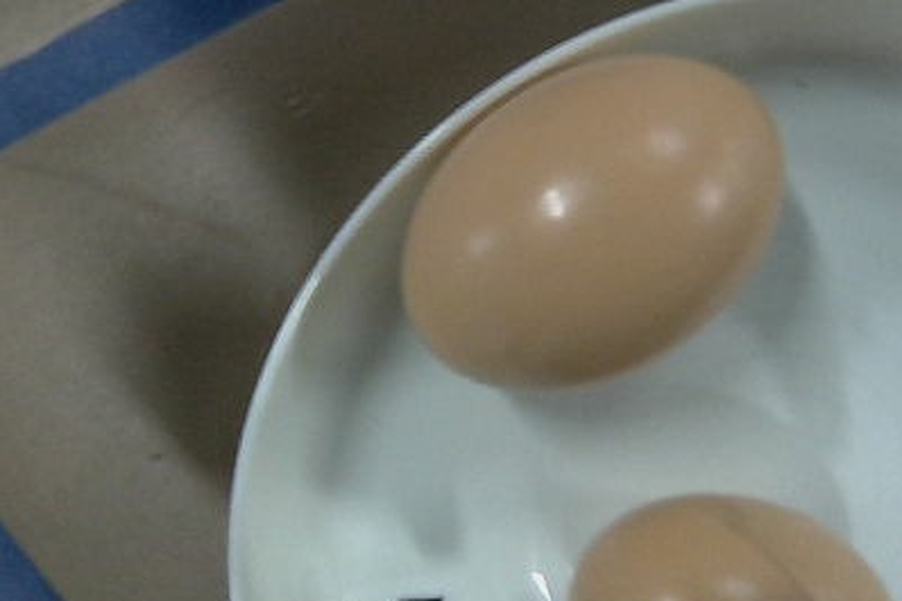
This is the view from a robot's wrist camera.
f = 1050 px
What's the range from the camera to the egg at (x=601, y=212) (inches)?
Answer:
Approximately 5.5 inches.
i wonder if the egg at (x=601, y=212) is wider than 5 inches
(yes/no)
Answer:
No.
